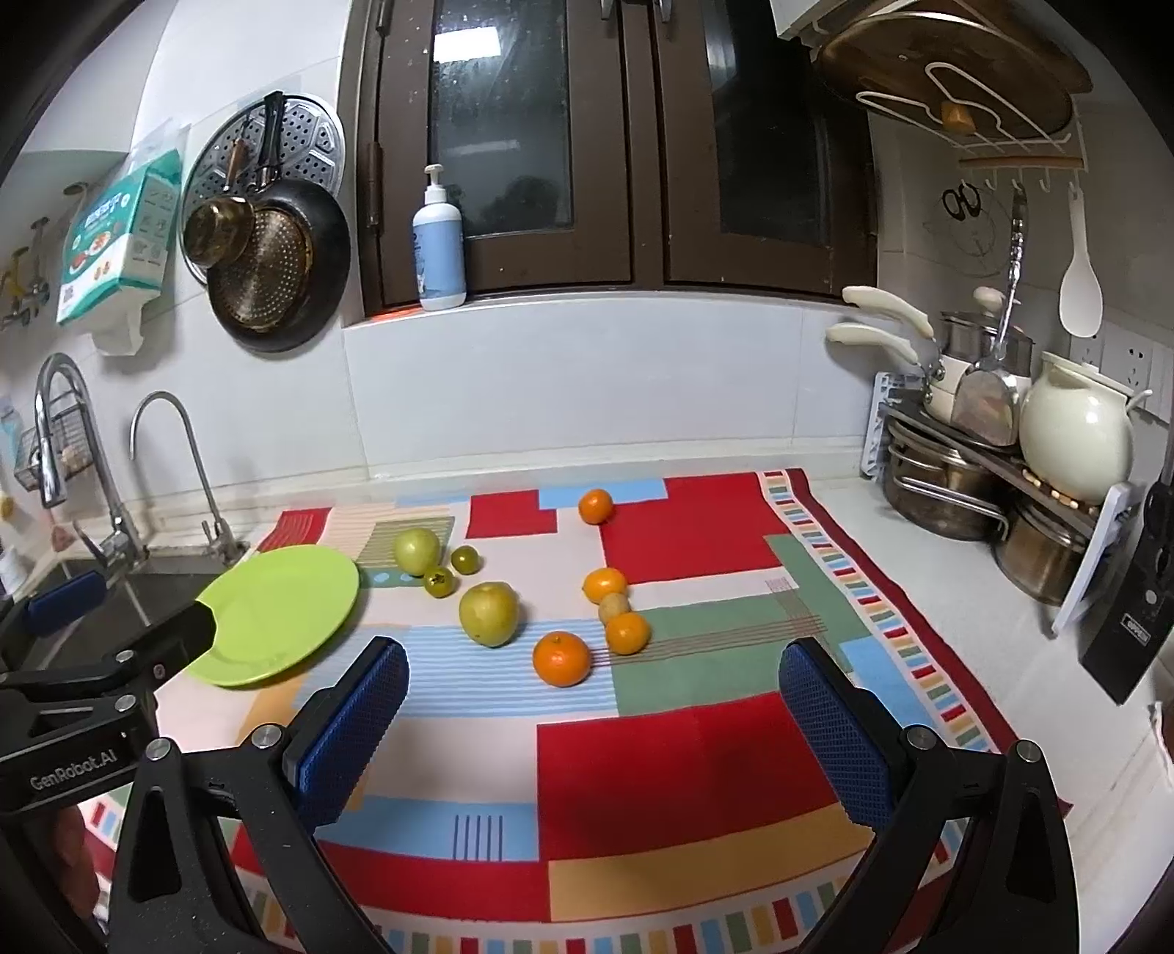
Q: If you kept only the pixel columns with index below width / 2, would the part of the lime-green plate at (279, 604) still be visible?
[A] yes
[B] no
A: A
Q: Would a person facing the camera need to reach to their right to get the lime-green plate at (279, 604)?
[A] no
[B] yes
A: B
